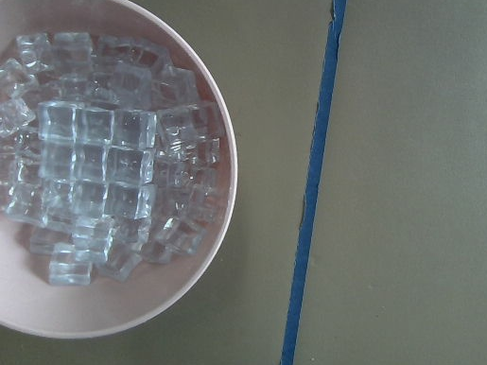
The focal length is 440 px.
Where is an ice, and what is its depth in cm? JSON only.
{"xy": [70, 268], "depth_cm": 29.5}
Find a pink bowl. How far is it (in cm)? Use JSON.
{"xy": [106, 307], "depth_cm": 28.0}
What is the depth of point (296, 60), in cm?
33.3
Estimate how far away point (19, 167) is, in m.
0.30
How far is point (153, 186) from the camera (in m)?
0.29
